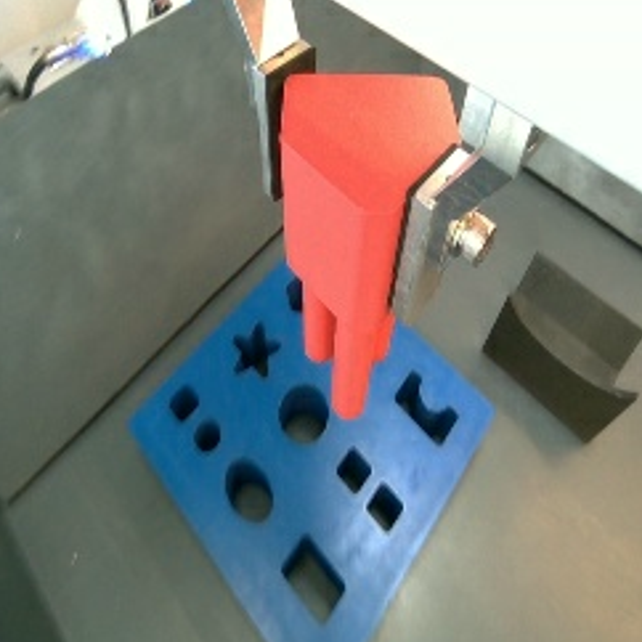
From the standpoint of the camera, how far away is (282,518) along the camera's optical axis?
32.7 centimetres

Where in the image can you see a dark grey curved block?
[563,346]

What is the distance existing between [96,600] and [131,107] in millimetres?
302

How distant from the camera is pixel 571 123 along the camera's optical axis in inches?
2.67

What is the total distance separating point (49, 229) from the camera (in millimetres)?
296

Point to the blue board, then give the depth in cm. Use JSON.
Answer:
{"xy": [221, 484], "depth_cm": 33.6}

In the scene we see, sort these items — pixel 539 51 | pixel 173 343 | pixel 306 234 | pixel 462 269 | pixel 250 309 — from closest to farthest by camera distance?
pixel 539 51, pixel 306 234, pixel 250 309, pixel 173 343, pixel 462 269

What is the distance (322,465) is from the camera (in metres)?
0.346

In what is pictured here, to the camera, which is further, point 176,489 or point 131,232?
point 131,232

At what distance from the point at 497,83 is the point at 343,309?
7.8 cm

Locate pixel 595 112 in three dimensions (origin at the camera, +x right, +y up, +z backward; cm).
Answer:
(4.3, 2.5, -6.5)

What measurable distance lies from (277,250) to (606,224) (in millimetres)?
428

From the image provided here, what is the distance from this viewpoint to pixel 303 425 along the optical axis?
0.410m

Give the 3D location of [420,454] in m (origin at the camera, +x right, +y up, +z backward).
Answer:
(0.084, -0.085, -0.351)

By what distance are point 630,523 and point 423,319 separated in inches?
9.33

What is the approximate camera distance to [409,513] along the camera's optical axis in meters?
0.331

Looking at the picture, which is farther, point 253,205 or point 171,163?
point 253,205

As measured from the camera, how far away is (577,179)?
1.762 ft

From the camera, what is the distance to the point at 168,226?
399mm
